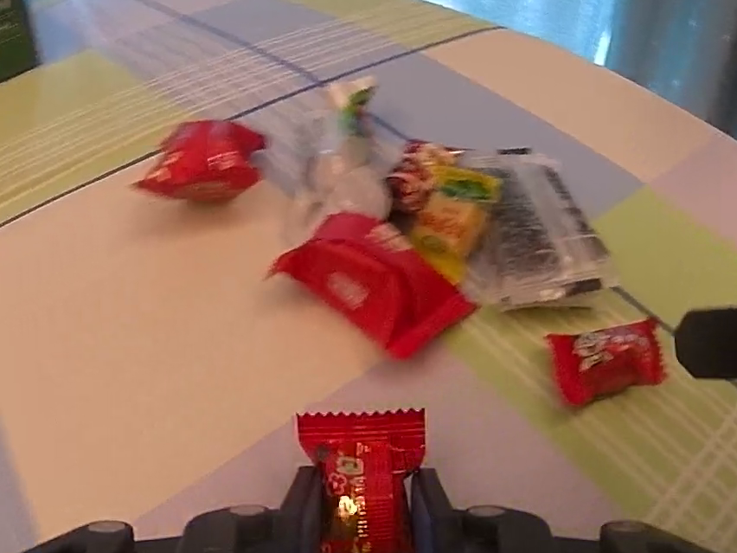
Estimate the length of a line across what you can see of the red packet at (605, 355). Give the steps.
Physical span ≈ 2.1 cm
Edges: (601, 329), (613, 394)
Apparent span = √((613 - 601)² + (394 - 329)²) = 66 px
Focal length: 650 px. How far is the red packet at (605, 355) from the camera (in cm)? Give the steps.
Depth = focal length × physical span / apparent span = 650 × 2.1 / 66 = 20.7 cm
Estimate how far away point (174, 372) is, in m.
0.212
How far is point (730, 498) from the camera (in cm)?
17.8
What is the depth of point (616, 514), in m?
0.176
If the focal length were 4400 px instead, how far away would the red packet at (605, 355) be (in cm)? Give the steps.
Depth = focal length × physical span / apparent span = 4400 × 2.1 / 66 = 140.0 cm
